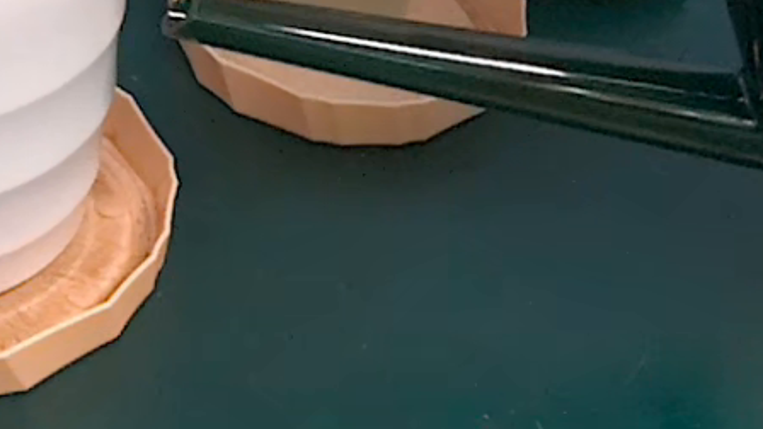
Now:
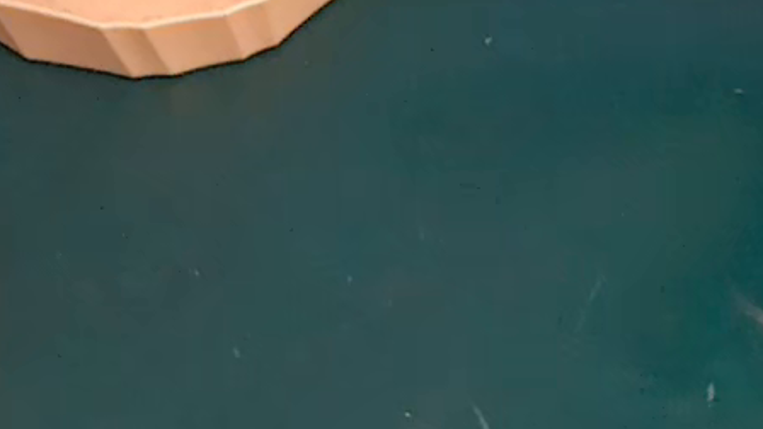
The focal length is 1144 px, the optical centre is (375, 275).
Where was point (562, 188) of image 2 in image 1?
[624, 290]
